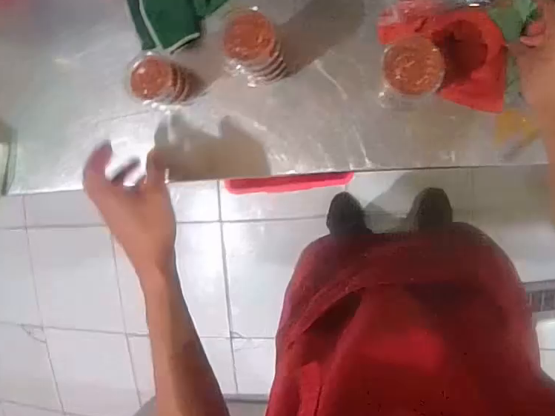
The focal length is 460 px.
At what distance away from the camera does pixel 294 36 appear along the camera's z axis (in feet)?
1.802

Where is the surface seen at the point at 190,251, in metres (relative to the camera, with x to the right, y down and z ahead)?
(-0.302, 0.149, 1.559)

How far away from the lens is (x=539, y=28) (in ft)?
1.444

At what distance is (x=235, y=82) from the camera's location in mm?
565

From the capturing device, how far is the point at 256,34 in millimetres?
415

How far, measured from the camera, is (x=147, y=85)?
503 millimetres

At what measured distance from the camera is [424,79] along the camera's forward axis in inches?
15.71

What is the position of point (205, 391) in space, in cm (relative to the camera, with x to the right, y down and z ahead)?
(-7.4, 18.5, 43.1)

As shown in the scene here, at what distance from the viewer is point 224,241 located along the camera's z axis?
1514 mm

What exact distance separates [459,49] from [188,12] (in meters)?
0.340

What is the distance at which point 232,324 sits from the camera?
152.1cm

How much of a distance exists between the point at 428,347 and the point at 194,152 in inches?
14.74

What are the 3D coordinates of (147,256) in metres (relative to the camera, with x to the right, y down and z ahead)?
(-0.130, 0.048, 0.441)

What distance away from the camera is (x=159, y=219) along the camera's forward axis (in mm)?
450
